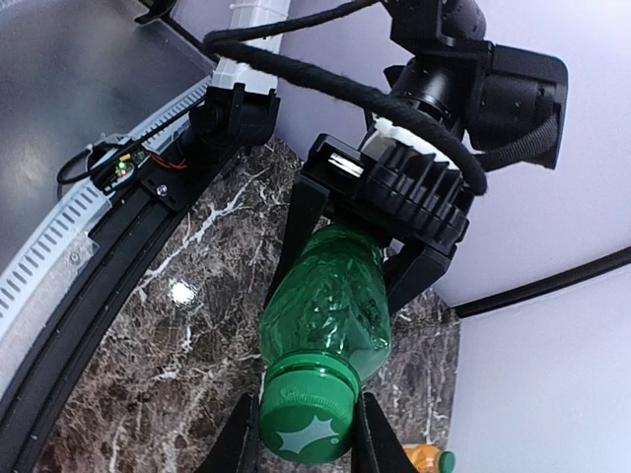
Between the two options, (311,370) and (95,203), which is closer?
(311,370)

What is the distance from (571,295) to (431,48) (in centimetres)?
75.5

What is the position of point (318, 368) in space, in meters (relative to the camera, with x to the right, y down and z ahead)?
(0.003, 0.036, 0.088)

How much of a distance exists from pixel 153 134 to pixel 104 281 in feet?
0.653

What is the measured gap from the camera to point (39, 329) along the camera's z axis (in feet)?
0.834

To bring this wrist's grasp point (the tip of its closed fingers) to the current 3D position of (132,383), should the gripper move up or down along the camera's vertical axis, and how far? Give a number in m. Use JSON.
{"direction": "down", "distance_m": 0.102}

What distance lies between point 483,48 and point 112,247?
39.3 cm

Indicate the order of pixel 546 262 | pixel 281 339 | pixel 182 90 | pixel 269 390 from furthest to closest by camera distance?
pixel 546 262 > pixel 182 90 > pixel 281 339 > pixel 269 390

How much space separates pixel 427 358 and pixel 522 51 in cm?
64.2

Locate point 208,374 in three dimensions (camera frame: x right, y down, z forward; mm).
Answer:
(-114, 160, 361)

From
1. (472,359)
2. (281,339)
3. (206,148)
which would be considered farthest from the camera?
(472,359)

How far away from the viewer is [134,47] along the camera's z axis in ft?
1.433

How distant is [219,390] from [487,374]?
0.648 metres

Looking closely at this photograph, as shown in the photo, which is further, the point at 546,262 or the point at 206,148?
the point at 546,262

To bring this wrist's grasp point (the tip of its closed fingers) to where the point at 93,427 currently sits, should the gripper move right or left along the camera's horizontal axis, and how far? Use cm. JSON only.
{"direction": "left", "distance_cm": 21.4}

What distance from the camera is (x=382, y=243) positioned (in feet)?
0.595

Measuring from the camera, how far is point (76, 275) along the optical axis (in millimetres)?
298

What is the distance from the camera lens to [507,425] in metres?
0.565

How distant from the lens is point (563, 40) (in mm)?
344

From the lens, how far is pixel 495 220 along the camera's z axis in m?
0.630

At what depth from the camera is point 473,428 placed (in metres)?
0.622

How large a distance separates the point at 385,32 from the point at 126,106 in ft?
1.305

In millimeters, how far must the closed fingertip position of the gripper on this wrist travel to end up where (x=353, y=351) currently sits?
33

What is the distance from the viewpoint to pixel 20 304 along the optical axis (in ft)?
0.811

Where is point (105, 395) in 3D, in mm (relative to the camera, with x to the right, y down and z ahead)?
(-205, 161, 276)

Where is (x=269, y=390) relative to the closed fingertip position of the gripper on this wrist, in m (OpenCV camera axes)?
(-0.010, -0.011, -0.009)

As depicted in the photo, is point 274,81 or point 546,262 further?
point 546,262
